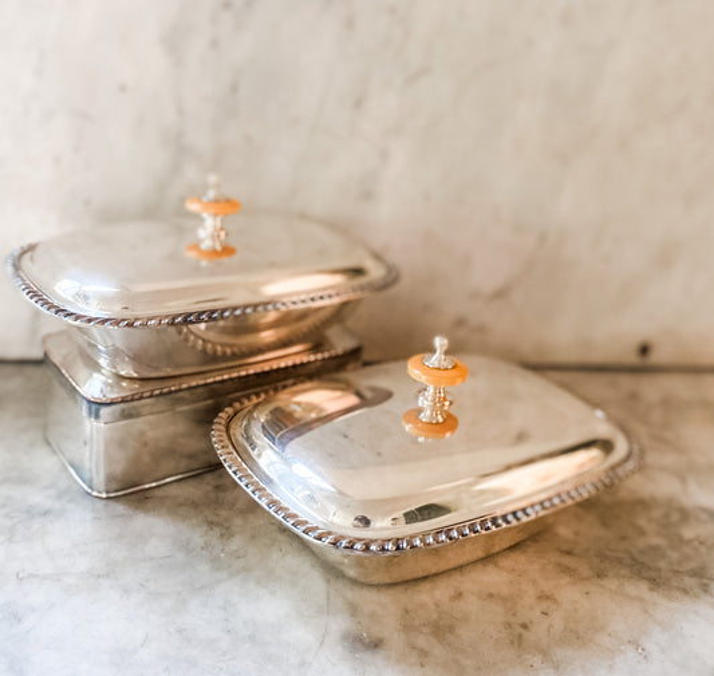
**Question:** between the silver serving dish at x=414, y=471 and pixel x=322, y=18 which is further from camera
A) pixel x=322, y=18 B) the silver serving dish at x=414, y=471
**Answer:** A)

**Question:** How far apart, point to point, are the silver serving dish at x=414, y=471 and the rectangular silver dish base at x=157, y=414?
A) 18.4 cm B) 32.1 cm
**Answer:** A)

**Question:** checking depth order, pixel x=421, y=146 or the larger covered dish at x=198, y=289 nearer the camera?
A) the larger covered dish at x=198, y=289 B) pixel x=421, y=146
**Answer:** A)

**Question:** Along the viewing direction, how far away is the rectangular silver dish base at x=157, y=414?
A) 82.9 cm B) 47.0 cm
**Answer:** A)

